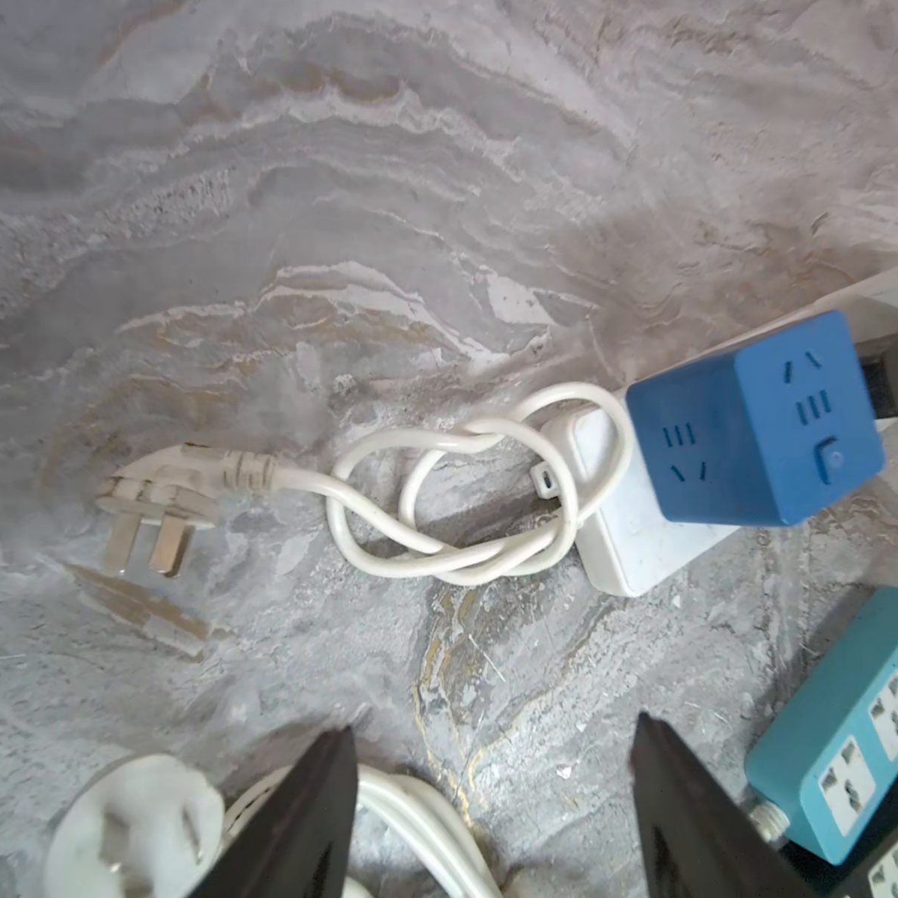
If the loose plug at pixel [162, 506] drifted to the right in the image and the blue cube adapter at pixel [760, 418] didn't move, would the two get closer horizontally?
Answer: yes
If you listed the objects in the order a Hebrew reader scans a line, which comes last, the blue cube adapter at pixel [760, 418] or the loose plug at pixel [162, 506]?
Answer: the loose plug
